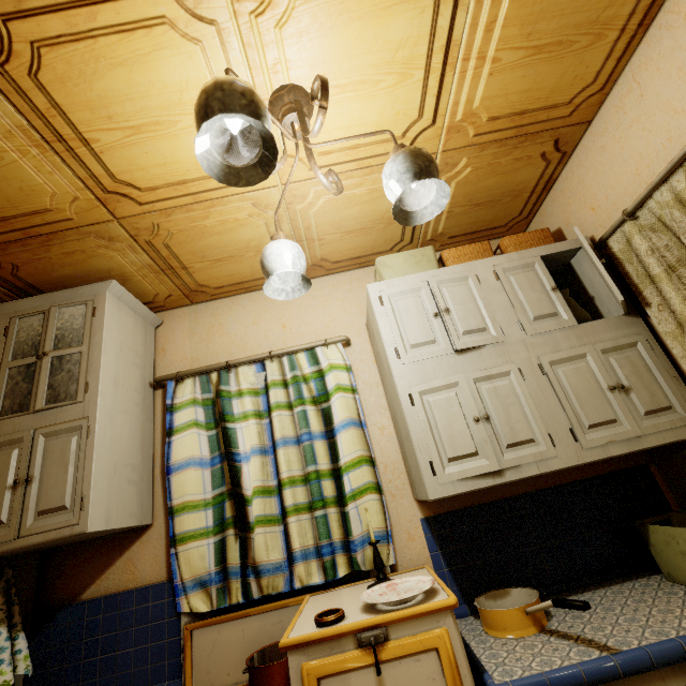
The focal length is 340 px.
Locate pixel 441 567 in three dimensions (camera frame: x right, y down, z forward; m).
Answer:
(0.50, 1.14, 1.75)

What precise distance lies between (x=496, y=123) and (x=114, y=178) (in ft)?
5.97

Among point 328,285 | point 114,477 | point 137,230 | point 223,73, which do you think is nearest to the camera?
point 223,73

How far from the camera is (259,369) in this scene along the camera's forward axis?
221cm

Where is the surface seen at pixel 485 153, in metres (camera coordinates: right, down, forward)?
(0.76, -1.02, 1.84)

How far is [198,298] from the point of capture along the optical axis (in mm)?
2436

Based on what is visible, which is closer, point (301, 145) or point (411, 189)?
point (411, 189)

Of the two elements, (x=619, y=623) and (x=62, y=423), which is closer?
(x=619, y=623)

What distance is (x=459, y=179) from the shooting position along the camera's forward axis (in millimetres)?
1965

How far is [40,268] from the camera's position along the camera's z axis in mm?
1891

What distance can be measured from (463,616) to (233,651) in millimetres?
1108

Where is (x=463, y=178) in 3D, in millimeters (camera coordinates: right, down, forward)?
(691, -943, 1965)

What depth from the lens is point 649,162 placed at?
156 cm

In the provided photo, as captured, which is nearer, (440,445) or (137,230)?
(440,445)

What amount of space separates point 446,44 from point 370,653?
221 cm

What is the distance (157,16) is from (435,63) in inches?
40.0

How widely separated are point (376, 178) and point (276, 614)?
7.44 feet

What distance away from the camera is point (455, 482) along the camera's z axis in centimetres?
147

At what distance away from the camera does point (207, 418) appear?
2.10 m

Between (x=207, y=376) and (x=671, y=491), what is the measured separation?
270cm

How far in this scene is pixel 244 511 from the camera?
70.8 inches

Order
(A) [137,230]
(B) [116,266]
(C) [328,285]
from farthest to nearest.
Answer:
1. (C) [328,285]
2. (B) [116,266]
3. (A) [137,230]

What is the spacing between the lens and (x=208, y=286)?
234 cm
